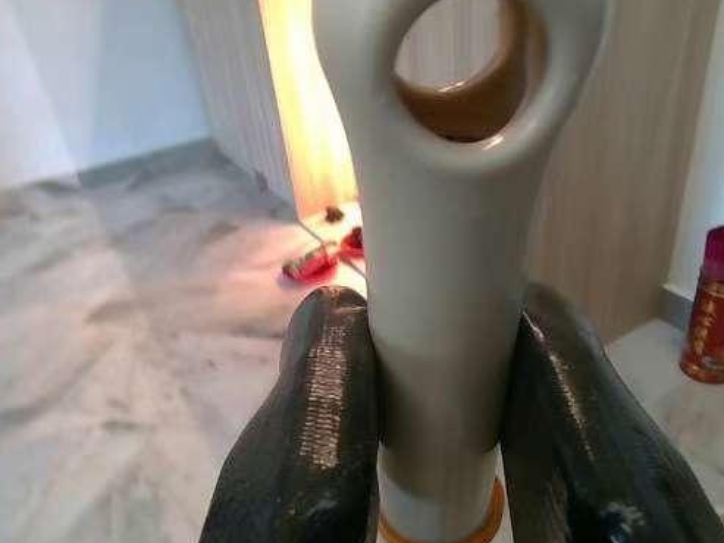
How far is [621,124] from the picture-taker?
0.950 m

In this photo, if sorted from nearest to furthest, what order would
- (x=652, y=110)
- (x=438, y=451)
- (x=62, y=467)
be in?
(x=438, y=451)
(x=652, y=110)
(x=62, y=467)

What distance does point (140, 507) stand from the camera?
39.96 inches

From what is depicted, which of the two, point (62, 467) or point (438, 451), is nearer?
point (438, 451)

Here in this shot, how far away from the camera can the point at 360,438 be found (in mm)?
64

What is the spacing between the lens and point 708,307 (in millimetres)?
1019

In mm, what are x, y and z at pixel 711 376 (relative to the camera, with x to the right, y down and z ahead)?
(648, 195, 1074)

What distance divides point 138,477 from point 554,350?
1.136m

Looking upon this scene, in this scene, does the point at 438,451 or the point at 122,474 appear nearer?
the point at 438,451

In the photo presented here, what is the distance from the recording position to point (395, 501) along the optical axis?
3.77 inches

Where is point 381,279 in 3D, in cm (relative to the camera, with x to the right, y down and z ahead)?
(0.2, 0.1, 7.2)

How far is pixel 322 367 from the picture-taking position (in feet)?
0.235

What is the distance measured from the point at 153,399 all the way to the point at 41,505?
0.272 meters

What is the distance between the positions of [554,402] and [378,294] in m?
0.024

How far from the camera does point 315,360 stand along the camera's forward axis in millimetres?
73

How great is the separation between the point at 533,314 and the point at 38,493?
3.976 ft

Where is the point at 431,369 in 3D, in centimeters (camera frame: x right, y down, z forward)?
(0.9, 1.2, 7.5)

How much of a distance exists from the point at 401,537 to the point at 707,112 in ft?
3.804

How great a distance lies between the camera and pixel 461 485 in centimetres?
9.2

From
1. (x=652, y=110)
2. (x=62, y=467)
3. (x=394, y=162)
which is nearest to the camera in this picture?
(x=394, y=162)

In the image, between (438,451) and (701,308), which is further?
(701,308)

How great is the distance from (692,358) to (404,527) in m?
1.166

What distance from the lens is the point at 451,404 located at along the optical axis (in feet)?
0.257
